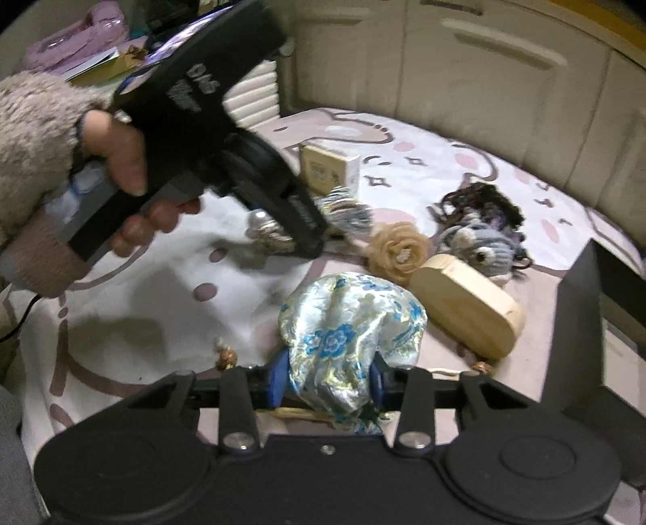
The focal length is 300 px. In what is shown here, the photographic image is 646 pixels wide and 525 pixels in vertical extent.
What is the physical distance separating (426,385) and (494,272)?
0.165 metres

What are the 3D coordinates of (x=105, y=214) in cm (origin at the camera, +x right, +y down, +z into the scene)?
(-11.1, -3.3, 11.6)

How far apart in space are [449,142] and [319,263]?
37.5 centimetres

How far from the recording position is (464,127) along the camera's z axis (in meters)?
0.451

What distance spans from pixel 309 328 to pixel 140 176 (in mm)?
106

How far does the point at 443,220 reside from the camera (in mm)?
309

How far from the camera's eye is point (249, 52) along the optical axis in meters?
0.099

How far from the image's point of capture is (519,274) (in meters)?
0.258

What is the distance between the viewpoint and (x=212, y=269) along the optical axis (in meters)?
0.242

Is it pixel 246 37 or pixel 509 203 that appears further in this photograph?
pixel 509 203

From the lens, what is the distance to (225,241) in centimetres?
26.9

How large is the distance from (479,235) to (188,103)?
210 mm

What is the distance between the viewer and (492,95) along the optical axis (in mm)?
378

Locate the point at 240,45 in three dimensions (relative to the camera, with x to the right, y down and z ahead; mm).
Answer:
(-38, -100, 95)

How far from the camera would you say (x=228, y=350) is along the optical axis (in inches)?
7.37

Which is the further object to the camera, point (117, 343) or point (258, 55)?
point (117, 343)

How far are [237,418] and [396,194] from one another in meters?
0.322

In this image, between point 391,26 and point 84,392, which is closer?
point 84,392

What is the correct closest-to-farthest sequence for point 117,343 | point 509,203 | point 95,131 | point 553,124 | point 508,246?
point 95,131 → point 117,343 → point 508,246 → point 509,203 → point 553,124

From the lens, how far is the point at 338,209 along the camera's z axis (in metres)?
0.242

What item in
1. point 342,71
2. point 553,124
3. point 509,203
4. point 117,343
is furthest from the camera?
point 342,71

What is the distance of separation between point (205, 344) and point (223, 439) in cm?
15.2

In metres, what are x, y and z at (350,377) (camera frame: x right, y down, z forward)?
(0.008, 0.038, 0.112)
